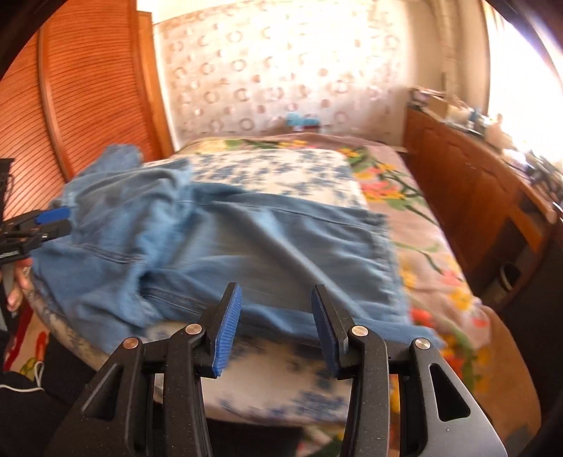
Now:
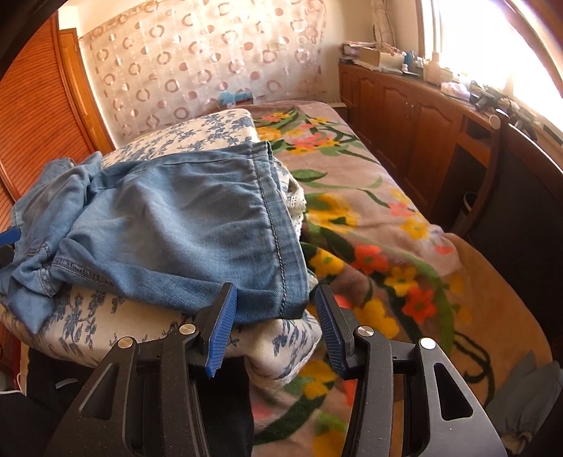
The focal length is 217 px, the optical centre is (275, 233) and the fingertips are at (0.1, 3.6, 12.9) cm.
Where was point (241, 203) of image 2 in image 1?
[371, 284]
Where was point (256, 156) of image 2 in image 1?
[377, 229]
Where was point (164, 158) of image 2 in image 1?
[276, 198]
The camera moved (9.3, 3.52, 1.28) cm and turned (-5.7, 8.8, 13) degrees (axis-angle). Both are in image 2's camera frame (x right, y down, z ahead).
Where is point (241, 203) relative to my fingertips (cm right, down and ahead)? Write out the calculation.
In image 1: (371, 284)
Lens distortion: too large to triangulate
Depth by eye ≈ 17.6 cm
Right of the camera = (x − centre x) × depth / focal length = (241 − 275) × 17.6 / 217 = -2.8 cm
Down from the camera = (y − centre y) × depth / focal length = (203 − 233) × 17.6 / 217 = -2.4 cm
Offset = (right, down, depth) − fingertips = (-2.8, -2.4, 17.6) − (0.1, 3.6, 12.9) = (-2.9, -6.0, 4.7) cm
If I closed now, would that point be between the fingertips? no
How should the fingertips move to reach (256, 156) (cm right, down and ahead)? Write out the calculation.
In image 1: (377, 229)
Lens distortion: too large to triangulate
Depth by eye ≈ 21.6 cm
Right of the camera ≈ -2.0 cm
Down from the camera ≈ -8.1 cm
Offset = (right, down, depth) − fingertips = (-2.0, -8.1, 21.6) − (0.1, 3.6, 12.9) = (-2.1, -11.7, 8.7) cm
If I closed now, would that point be between the fingertips? no
